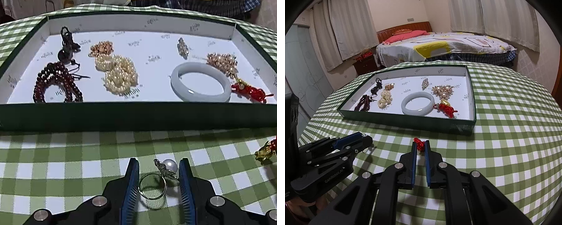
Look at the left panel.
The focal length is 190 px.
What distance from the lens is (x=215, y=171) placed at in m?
0.140

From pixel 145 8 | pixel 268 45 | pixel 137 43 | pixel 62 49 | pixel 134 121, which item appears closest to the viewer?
pixel 134 121

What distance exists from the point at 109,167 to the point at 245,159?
11.5cm

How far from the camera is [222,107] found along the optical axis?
144mm

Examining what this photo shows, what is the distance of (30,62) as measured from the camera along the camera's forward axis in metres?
0.233

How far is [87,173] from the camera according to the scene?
0.450 ft

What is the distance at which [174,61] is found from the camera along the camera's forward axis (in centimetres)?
24.2

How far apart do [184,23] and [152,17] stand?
5.5 cm

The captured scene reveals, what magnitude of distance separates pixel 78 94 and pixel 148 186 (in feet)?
0.359

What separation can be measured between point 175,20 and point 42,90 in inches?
9.03

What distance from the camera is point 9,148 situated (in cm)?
14.6

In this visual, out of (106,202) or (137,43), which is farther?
(137,43)

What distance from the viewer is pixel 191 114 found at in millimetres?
150

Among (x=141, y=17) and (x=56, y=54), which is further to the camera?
(x=141, y=17)

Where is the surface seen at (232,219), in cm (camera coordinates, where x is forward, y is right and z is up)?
(6.1, 3.5, -4.1)

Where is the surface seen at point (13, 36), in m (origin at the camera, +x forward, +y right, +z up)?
(0.301, -0.247, 0.146)

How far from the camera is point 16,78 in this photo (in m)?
0.201

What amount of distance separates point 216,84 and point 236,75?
44 mm

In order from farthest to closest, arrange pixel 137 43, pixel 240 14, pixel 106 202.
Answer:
pixel 240 14 → pixel 137 43 → pixel 106 202

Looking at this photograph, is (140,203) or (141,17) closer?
(140,203)

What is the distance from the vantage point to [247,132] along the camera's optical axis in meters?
0.168

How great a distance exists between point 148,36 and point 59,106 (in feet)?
0.665

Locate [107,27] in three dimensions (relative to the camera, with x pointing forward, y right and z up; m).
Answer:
(0.295, -0.053, 0.137)
